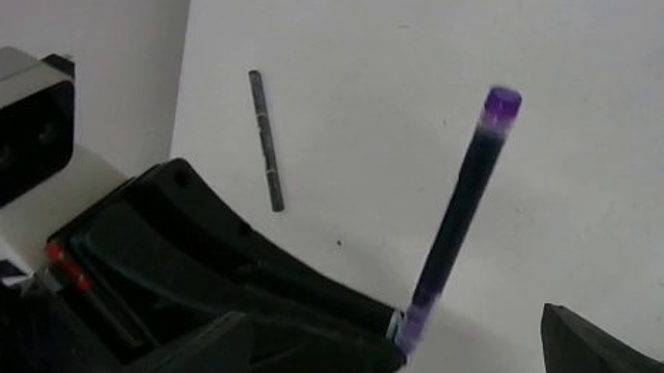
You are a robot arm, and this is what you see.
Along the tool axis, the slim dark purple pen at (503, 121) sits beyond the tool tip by 1.7 inches.
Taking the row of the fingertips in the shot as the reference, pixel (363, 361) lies below it.
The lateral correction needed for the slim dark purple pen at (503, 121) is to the right.
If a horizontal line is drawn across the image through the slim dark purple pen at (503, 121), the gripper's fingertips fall below it.
